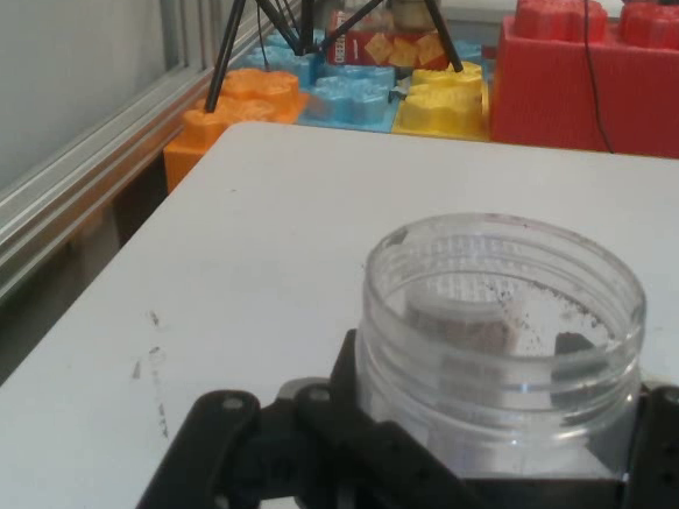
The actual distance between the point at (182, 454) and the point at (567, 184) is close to 634 millimeters.
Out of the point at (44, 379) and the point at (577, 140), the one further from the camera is the point at (577, 140).
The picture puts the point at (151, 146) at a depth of 910 millimeters.
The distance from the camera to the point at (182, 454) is 115 millimeters.
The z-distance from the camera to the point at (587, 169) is 723 millimeters.
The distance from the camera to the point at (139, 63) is 1004 millimeters.
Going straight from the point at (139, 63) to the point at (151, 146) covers 168 millimeters.
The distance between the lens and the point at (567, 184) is 689 millimeters.
